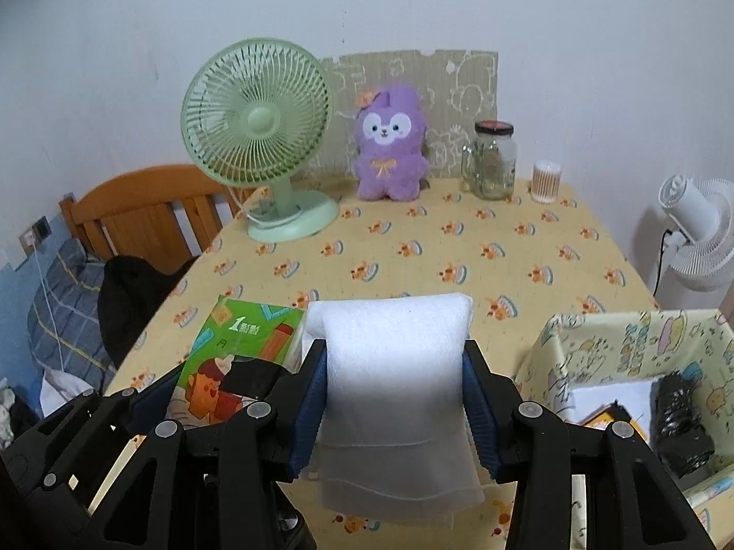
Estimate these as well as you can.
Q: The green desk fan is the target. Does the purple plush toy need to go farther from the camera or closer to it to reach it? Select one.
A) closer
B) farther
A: A) closer
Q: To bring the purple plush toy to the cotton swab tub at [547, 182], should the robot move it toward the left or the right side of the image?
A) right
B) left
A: A) right
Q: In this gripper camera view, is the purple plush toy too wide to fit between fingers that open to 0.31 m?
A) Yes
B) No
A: B) No
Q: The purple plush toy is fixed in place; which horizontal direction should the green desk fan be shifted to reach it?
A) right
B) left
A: A) right
